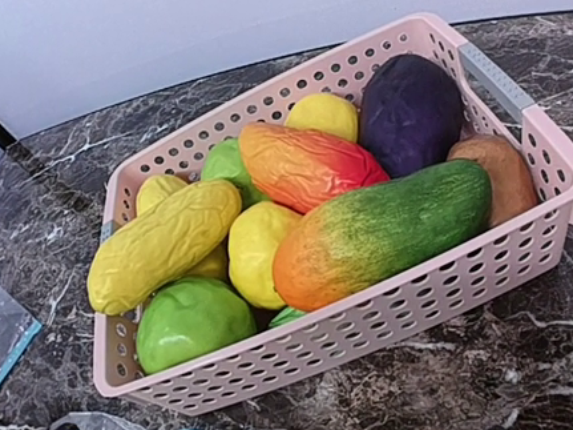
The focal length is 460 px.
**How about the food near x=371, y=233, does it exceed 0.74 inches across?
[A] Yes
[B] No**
A

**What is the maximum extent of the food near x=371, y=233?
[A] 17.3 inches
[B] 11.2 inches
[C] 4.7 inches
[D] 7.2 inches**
C

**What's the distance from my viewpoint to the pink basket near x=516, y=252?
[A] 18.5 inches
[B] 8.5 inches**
B

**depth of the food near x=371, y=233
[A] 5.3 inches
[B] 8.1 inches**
B

